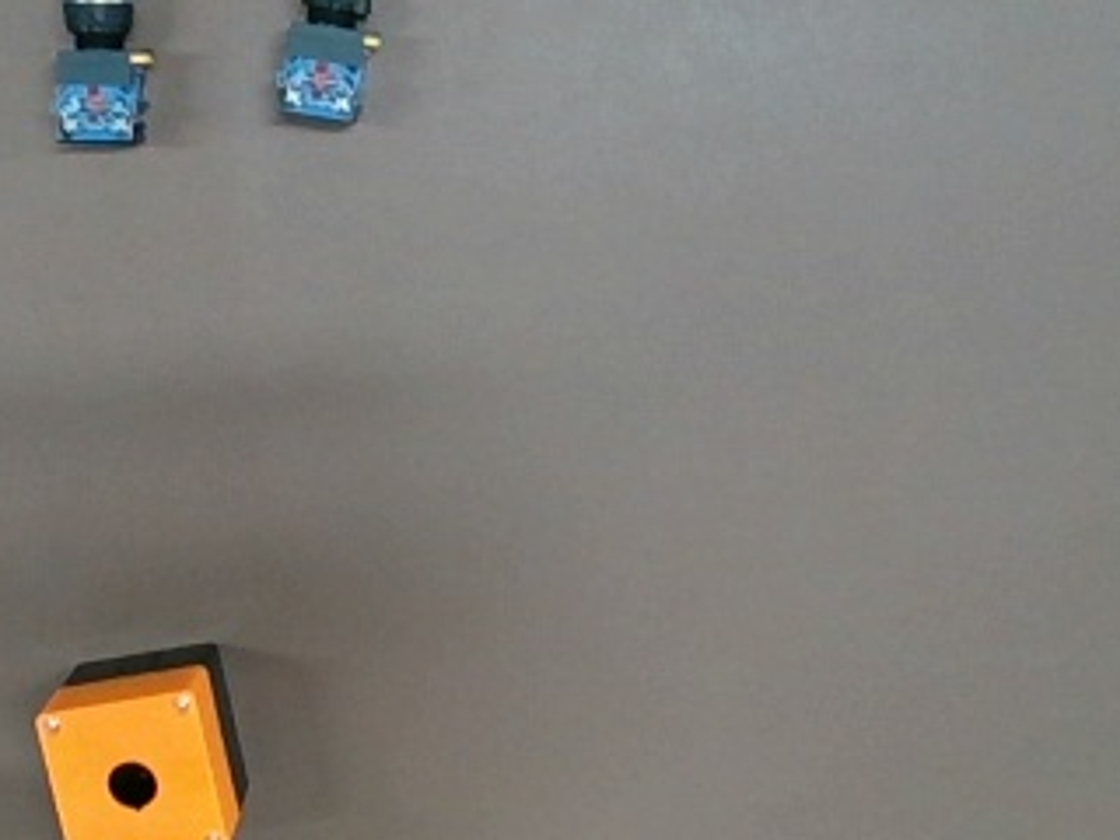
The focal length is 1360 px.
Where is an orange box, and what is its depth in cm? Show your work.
Location: (138, 733)
Opposite edges: (49, 780), (235, 743)
Apparent size = sqrt((235 - 49)^2 + (780 - 743)^2) = 190 px
Physical size: about 8.2 cm
Distance = focal length * physical size / apparent size = 1360 * 8.2 / 190 = 58.7 cm
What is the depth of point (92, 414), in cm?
63.0
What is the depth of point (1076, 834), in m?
0.652
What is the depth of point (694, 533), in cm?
63.1
